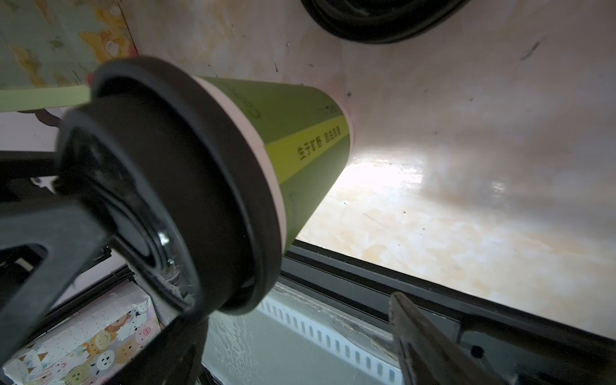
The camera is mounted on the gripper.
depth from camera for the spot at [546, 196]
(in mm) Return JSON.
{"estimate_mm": 108}
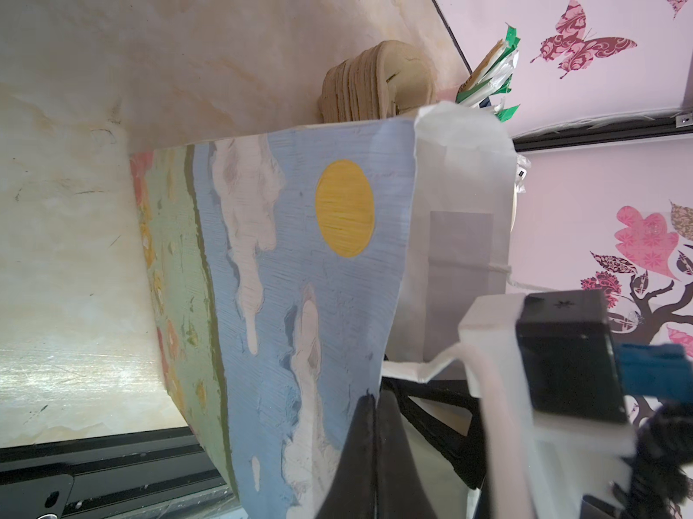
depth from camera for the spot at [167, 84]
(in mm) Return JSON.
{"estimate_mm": 272}
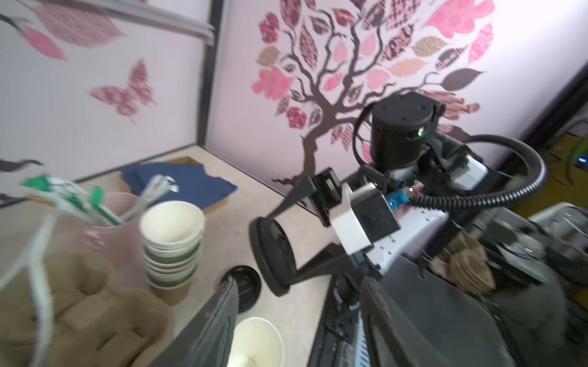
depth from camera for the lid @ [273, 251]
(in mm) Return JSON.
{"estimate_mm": 216}
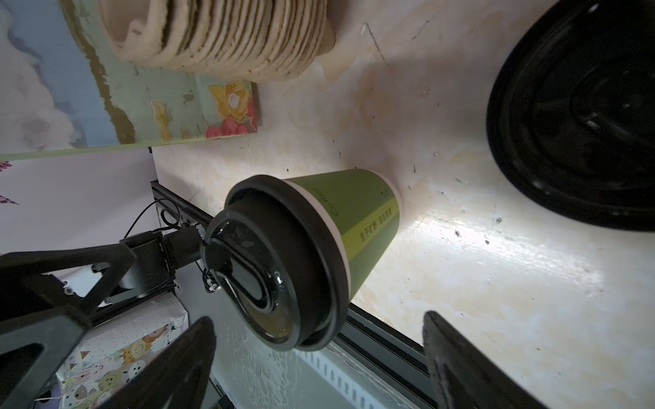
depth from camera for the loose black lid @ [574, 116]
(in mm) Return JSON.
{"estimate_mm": 104}
